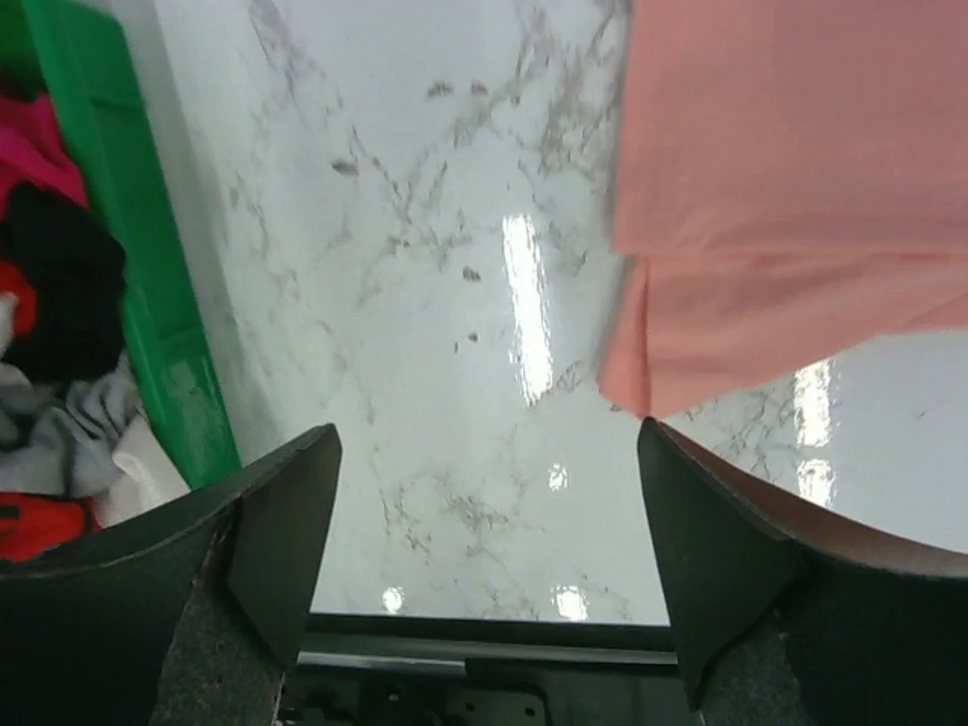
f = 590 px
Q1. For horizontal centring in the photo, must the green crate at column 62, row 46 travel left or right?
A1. Right.

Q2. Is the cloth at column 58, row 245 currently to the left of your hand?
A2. Yes.

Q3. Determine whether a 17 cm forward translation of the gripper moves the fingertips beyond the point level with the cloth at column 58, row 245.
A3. Yes.

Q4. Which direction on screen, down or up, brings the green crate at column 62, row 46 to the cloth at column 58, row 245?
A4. Down.

